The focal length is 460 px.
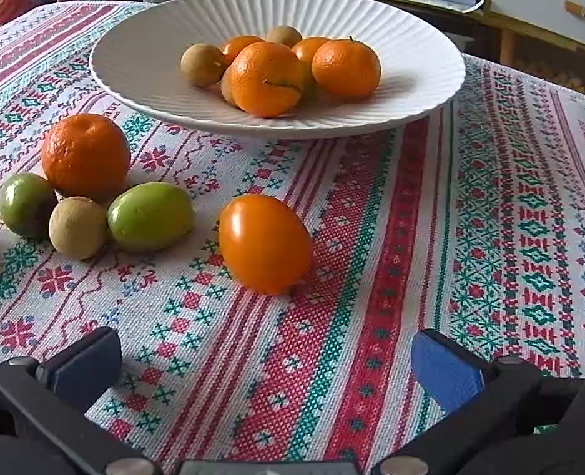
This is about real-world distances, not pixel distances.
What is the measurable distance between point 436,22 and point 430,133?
2.991ft

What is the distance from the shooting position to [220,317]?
0.161 m

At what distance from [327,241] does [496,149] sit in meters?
0.133

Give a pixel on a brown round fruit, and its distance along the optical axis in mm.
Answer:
[78, 227], 163 mm

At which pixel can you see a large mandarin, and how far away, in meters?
(86, 156), 0.180 meters

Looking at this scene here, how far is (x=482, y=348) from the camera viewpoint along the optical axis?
161 millimetres

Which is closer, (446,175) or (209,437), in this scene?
(209,437)

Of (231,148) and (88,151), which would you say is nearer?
(88,151)

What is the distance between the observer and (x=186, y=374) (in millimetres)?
145

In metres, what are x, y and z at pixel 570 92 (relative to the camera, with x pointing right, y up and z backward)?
(0.241, 0.122, -0.333)

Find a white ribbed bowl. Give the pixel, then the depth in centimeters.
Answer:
(145, 77), 23.7 centimeters

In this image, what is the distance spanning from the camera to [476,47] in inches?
43.07

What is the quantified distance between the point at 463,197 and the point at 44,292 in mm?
200

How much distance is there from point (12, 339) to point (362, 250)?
0.143 metres

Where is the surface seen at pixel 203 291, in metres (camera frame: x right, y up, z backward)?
(-0.032, -0.020, -0.167)

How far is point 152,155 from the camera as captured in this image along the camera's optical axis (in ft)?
0.741

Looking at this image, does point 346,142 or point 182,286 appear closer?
point 182,286

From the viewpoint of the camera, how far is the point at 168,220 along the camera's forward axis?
0.173 m

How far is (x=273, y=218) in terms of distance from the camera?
160 millimetres

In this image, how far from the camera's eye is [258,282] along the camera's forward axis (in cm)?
15.9
